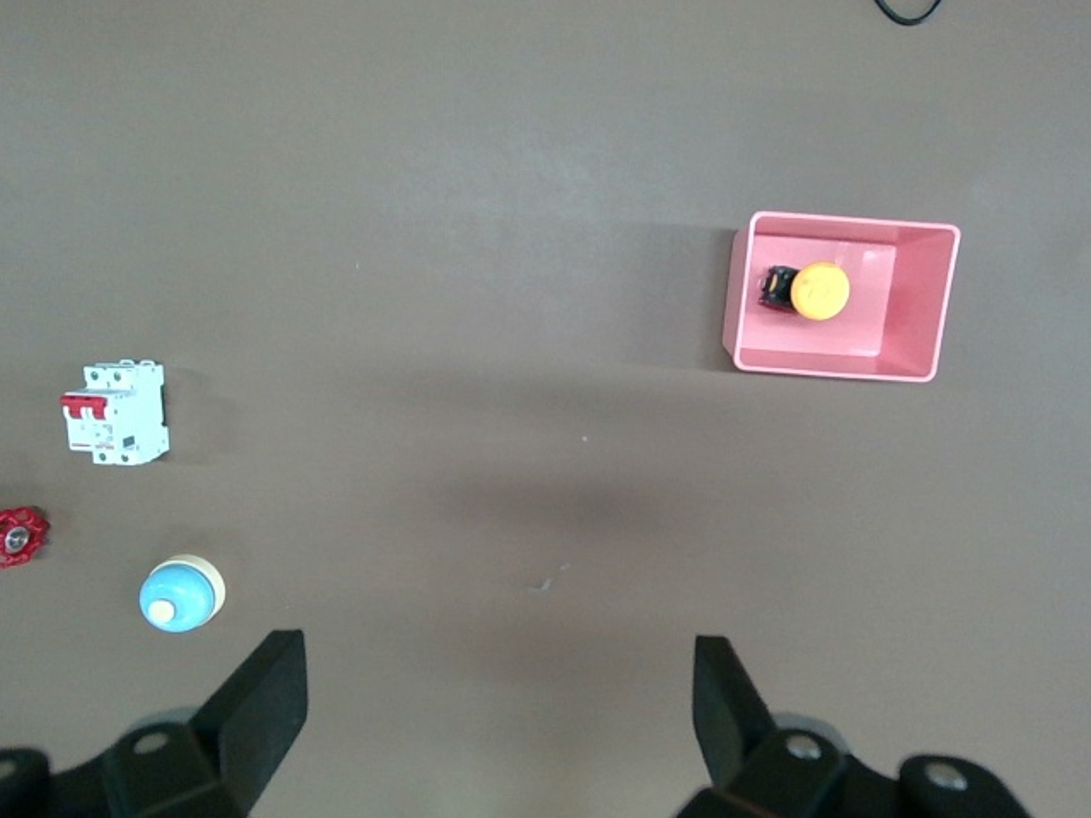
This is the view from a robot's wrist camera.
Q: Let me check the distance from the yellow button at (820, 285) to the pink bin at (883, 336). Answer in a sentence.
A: The distance separating the yellow button at (820, 285) and the pink bin at (883, 336) is roughly 0.123 m.
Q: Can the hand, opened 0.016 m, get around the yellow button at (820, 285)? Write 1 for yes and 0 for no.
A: 0
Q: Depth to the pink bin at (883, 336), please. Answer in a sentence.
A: Judging by eye, the pink bin at (883, 336) is 0.525 m from the camera.
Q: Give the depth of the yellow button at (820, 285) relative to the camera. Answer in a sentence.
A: The scene depth at the yellow button at (820, 285) is 0.440 m.
